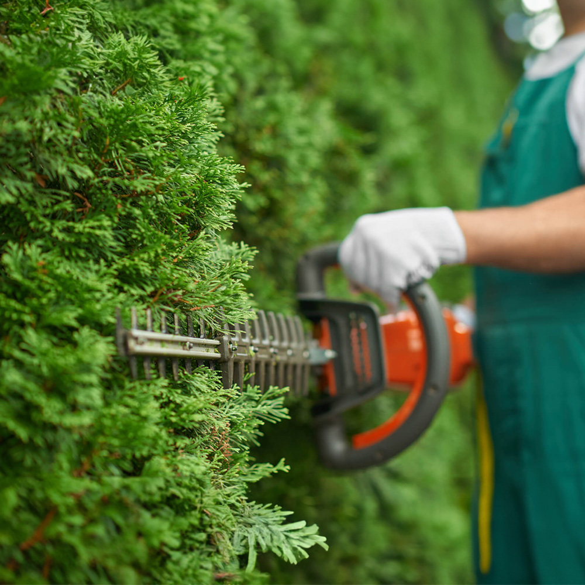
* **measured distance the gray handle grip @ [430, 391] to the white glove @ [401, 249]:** 17.9 centimeters
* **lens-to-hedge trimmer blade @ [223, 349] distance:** 73.2 centimeters
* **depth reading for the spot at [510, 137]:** 106.8 centimeters
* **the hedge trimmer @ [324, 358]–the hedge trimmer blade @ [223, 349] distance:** 23.4 centimeters
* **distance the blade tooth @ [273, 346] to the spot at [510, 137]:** 48.8 centimeters
